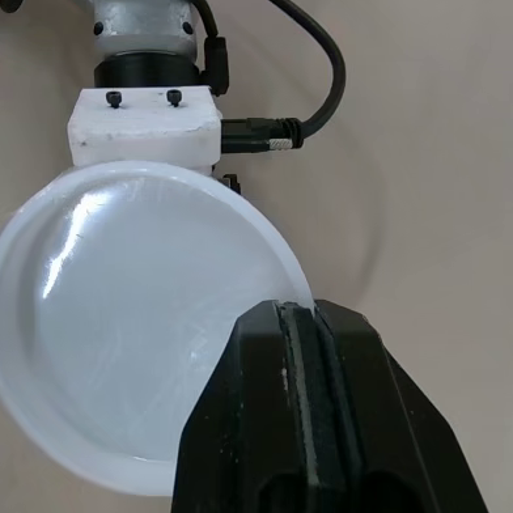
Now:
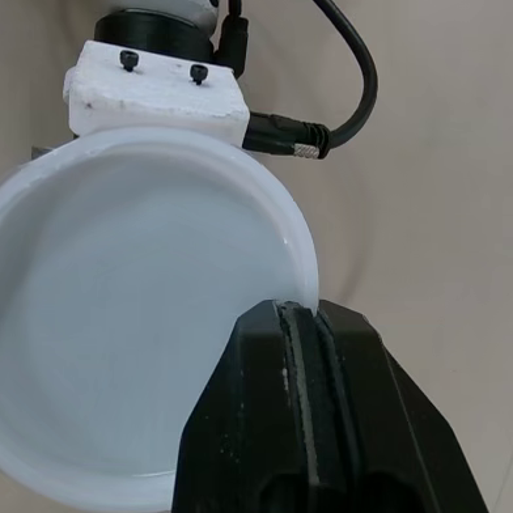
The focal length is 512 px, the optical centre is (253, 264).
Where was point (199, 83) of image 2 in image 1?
[176, 105]
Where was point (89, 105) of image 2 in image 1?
[84, 143]
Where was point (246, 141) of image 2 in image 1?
[224, 147]
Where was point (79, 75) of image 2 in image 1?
[74, 120]
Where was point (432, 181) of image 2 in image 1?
[435, 146]
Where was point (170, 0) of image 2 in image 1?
[149, 38]
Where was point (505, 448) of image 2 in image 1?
out of view
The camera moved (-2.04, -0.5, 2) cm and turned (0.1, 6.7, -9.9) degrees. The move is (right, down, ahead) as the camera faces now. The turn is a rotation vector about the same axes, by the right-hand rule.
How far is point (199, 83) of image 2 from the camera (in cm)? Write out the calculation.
Same point in image 1: (176, 105)
Lens distortion: small
Corrected for the turn = (176, 105) rotated by (-0.1, -6.7, 9.9) degrees = (143, 86)
Disparity in x = 143 - 199 = -56 px
Pixels from centre = 143 - 253 = -110 px
Depth = (focal length * move right - pixels from centre * move ahead) / disparity = (512 * (-2.04) - (-110) * 2) / (-56) = (-1044.48 - (-220)) / (-56) = -824.48 / (-56) = 14.7 cm
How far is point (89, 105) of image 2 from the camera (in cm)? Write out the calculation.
Same point in image 1: (84, 143)
Lens distortion: small
Corrected for the turn = (84, 143) rotated by (-0.1, -6.7, 9.9) degrees = (40, 105)
Disparity in x = 40 - 89 = -49 px
Pixels from centre = 40 - 253 = -213 px
Depth = (focal length * move right - pixels from centre * move ahead) / disparity = (512 * (-2.04) - (-213) * 2) / (-49) = (-1044.48 - (-426)) / (-49) = -618.48 / (-49) = 12.6 cm
